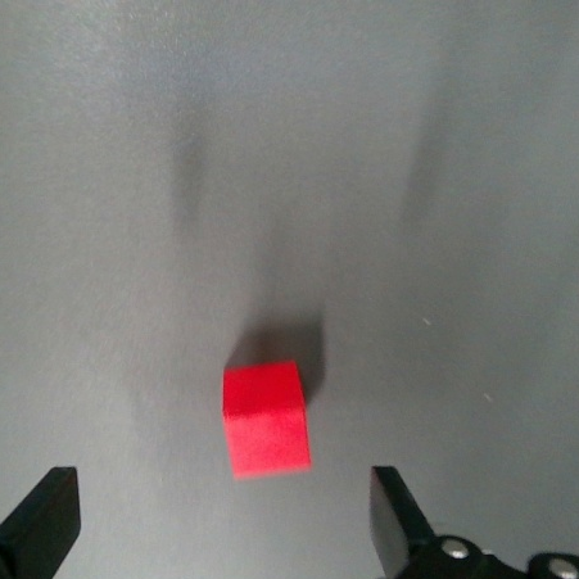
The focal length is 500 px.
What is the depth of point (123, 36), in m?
0.182
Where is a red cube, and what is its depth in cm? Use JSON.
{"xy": [265, 410], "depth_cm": 20.7}
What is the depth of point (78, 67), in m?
0.186
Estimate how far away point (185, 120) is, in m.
0.195
